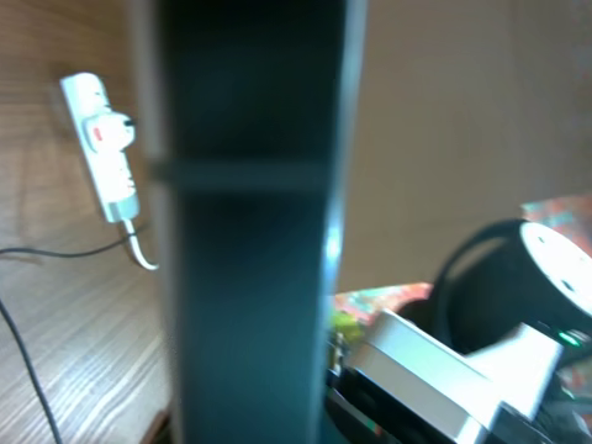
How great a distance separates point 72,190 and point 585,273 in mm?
508

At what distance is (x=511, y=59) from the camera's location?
80.2 centimetres

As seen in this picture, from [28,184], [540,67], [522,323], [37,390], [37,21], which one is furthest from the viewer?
[540,67]

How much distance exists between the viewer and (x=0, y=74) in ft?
1.325

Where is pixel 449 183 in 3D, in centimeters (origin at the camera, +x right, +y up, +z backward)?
(31.8, 8.1, -87.1)

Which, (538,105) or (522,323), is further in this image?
(538,105)

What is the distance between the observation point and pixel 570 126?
2.707 ft

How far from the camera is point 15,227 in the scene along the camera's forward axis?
1.290ft

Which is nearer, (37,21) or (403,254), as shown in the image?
(37,21)

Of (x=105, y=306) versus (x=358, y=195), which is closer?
(x=105, y=306)

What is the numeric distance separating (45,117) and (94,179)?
0.330ft

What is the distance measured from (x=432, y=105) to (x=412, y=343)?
2.587ft

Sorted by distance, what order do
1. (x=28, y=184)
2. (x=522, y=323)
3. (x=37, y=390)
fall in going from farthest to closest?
(x=28, y=184)
(x=37, y=390)
(x=522, y=323)

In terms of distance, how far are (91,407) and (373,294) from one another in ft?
2.179

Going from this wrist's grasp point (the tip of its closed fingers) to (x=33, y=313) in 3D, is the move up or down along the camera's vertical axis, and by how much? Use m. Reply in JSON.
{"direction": "down", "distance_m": 0.064}

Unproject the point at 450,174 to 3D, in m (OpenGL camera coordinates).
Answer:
(0.319, 0.099, -0.866)

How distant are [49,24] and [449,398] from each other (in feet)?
1.979

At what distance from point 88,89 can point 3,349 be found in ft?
1.076

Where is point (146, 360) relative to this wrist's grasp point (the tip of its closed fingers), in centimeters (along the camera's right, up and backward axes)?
(-21.3, -17.3, -48.0)

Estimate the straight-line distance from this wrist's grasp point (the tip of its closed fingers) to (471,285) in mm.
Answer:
145

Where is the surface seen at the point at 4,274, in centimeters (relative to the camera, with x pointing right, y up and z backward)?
(-29.3, -5.3, -37.3)

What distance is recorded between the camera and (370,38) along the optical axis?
2.691 ft

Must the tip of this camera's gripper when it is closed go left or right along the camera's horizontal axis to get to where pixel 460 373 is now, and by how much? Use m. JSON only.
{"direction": "right", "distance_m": 0.060}

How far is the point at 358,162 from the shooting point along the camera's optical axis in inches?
34.46

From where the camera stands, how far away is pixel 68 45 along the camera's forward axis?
516 millimetres

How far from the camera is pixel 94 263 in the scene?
501mm

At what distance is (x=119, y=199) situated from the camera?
1.781 feet
